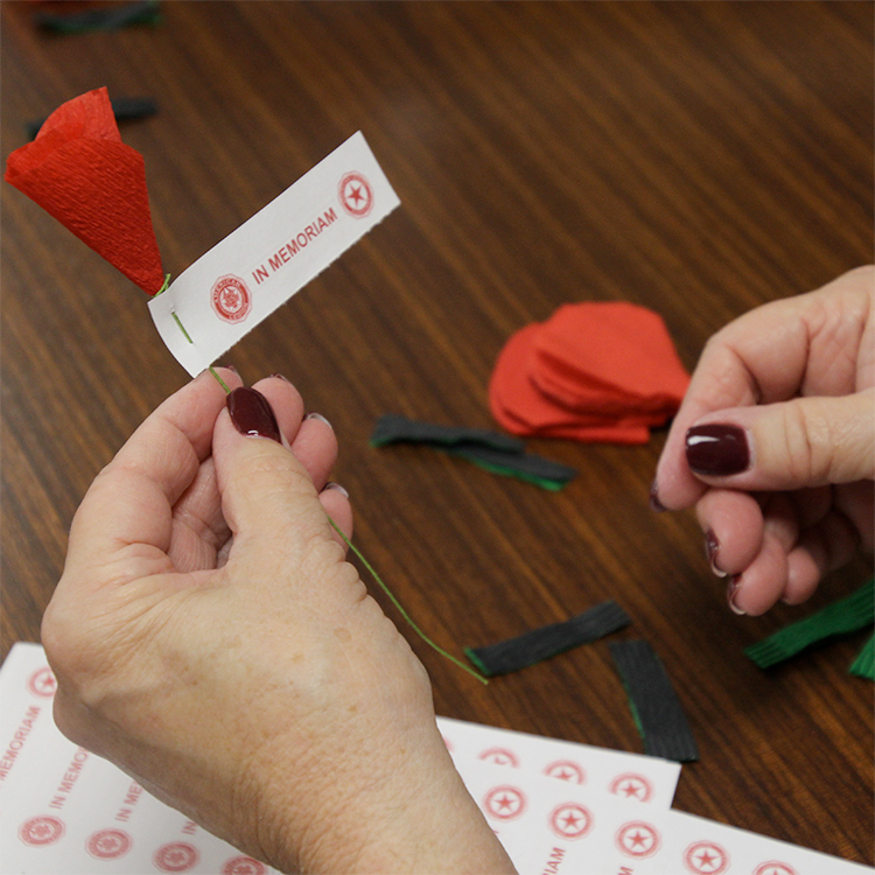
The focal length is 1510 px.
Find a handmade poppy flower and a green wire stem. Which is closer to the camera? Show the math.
Handmade poppy flower: pixel (93, 186), depth ≈ 31.3 cm
Green wire stem: pixel (376, 575), depth ≈ 39.4 cm
Depths: 31.3 < 39.4
Answer: handmade poppy flower
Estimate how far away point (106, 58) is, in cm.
53.4
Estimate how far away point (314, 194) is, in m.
0.338
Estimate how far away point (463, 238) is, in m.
0.489
